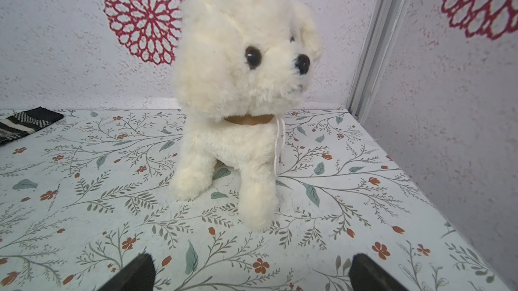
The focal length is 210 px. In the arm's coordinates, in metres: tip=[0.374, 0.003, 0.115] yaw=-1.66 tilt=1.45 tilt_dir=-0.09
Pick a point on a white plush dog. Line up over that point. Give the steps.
White plush dog: pixel (240, 96)
Spot straight below the gripper: below the picture
Offset right in the picture ≈ -0.011 m
Offset up in the picture ≈ 0.101 m
Picture right, in the arm's axes = (cos(yaw), sin(yaw)) = (cos(-1.66), sin(-1.66)) = (-0.089, -0.996)
Picture up, in the arm's axes = (-sin(yaw), cos(yaw)) = (0.996, -0.089)
Move = offset right · picture right + offset up · picture up = -0.011 · (-0.089, -0.996) + 0.101 · (0.996, -0.089) = (0.102, 0.002) m
Target = tip + move = (0.374, 0.003) + (0.102, 0.002) = (0.476, 0.005) m
Distance to move = √(0.102² + 0.002²) = 0.102 m
Lined up before the move (within 0.02 m)? 0.102 ≥ 0.02, so no
